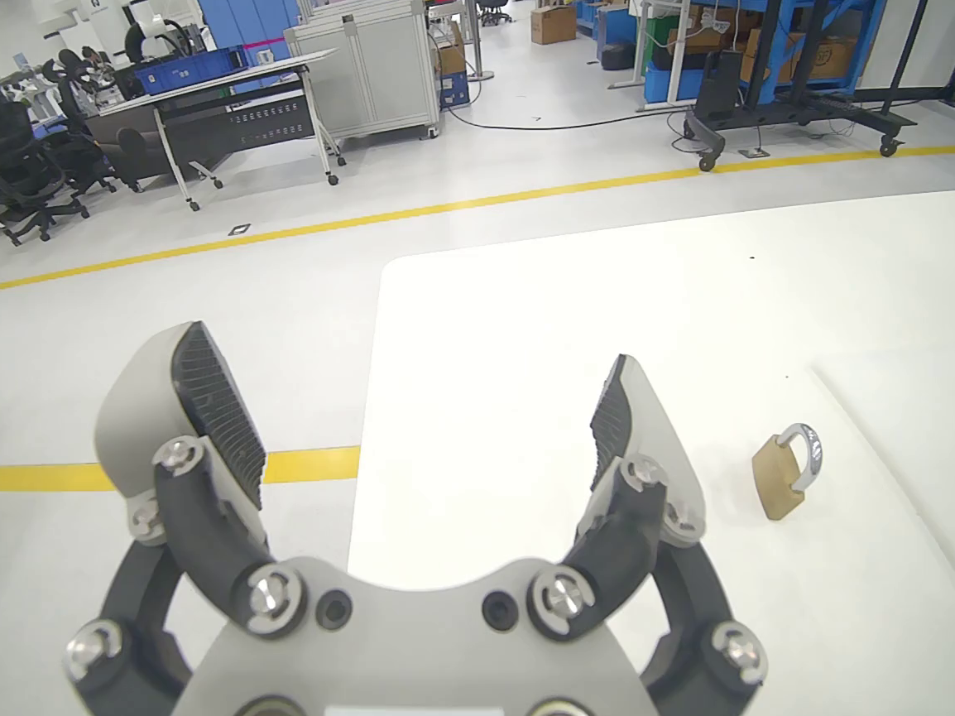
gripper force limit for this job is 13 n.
Give me the range from the camera to the padlock at x=782, y=474. [centimeters]
Answer: 23.2
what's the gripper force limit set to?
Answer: the gripper force limit is 13 n.
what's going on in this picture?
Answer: a two-fingered robot gripper is open over a white table with a brass padlock on it, in a workshop or lab with desks, chairs and boxes in the background.
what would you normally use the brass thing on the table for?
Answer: locking things up
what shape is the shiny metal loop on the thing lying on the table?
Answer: it's curved like a u.
Width of the padlock at x=782, y=474 greater than 7 centimeters? (Y/N)
Answer: N
